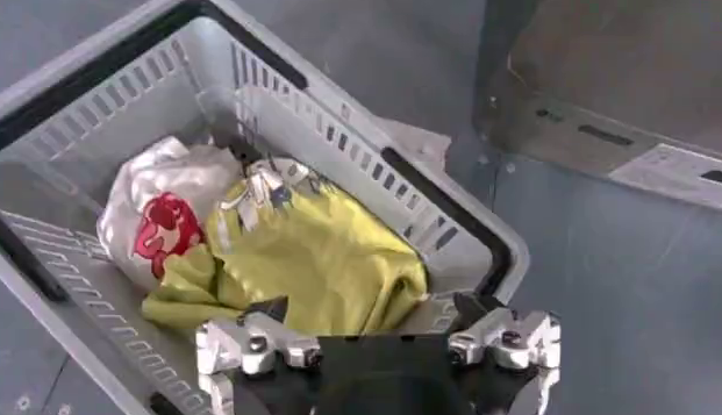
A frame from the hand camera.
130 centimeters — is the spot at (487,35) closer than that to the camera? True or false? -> true
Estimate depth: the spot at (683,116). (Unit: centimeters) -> 49.7 centimeters
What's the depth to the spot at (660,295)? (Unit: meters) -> 0.592 meters
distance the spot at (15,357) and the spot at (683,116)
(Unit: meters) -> 0.881 meters
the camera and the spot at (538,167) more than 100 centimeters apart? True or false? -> false
